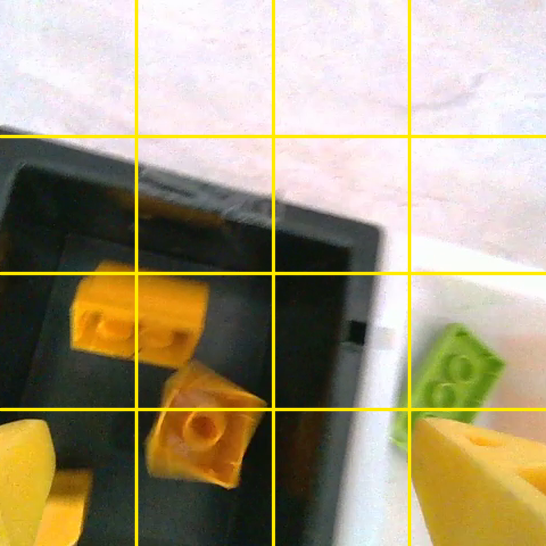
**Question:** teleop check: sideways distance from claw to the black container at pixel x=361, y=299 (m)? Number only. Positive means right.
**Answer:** 0.040

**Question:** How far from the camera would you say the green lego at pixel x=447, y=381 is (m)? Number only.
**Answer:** 0.209

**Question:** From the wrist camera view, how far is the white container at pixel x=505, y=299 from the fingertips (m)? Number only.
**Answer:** 0.124

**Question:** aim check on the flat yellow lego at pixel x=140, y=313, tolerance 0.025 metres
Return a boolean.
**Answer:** False

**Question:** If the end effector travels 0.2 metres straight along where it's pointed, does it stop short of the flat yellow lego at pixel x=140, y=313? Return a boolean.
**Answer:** False

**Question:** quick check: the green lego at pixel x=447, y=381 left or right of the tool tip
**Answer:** right

